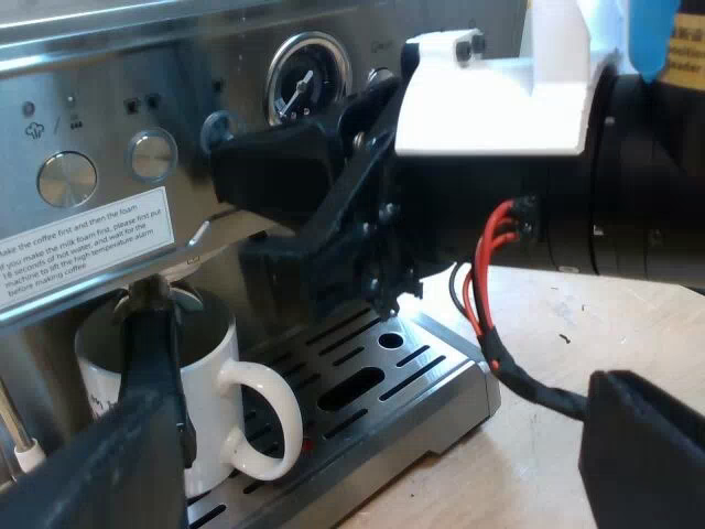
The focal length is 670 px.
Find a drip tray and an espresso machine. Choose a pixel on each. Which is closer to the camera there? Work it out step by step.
Drip tray: at (390, 391), depth ≈ 44.8 cm
Espresso machine: at (123, 90), depth ≈ 21.8 cm
Depths: 21.8 < 44.8
Closer: espresso machine
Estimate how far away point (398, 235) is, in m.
0.19
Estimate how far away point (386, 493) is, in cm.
44.9
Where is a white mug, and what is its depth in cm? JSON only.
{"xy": [214, 375], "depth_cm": 33.6}
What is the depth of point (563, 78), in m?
0.16
